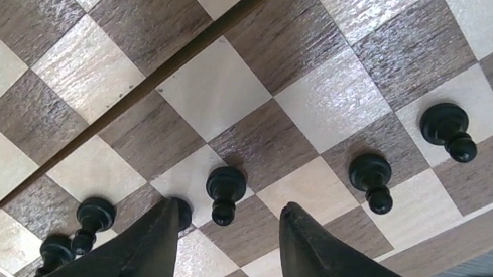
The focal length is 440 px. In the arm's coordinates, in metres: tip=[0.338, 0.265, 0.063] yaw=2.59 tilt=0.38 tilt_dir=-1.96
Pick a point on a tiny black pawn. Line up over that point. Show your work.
Tiny black pawn: pixel (226, 180)
Going straight down, the gripper lands at: (229, 182)
Error right in the image ≈ -0.001 m
Error up in the image ≈ 0.000 m
Image right, in the arm's axes = (cos(yaw), sin(yaw)) = (cos(2.59), sin(2.59)) = (-0.852, 0.524)
Image up, in the arm's axes = (-sin(yaw), cos(yaw)) = (-0.524, -0.852)
Move = error right × image right + error up × image up = -0.001 × (-0.852, 0.524) + 0.000 × (-0.524, -0.852) = (0.001, -0.001) m
Goal = tip + move = (0.338, 0.265) + (0.001, -0.001) = (0.339, 0.264) m
Length of the move = √(0.001² + (-0.001)²) = 0.001 m
Already lined up (within 0.02 m)? 0.001 < 0.02, so yes
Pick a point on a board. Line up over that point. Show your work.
Board: pixel (446, 1)
Going straight down, the gripper lands at: (229, 182)
Error right in the image ≈ 0.066 m
Error up in the image ≈ 0.066 m
Image right, in the arm's axes = (cos(yaw), sin(yaw)) = (cos(2.59), sin(2.59)) = (-0.852, 0.524)
Image up, in the arm's axes = (-sin(yaw), cos(yaw)) = (-0.524, -0.852)
Move = error right × image right + error up × image up = 0.066 × (-0.852, 0.524) + 0.066 × (-0.524, -0.852) = (-0.091, -0.022) m
Goal = tip + move = (0.338, 0.265) + (-0.091, -0.022) = (0.247, 0.243) m
Length of the move = √((-0.091)² + (-0.022)²) = 0.094 m
Already lined up (within 0.02 m)? 0.094 ≥ 0.02, so no
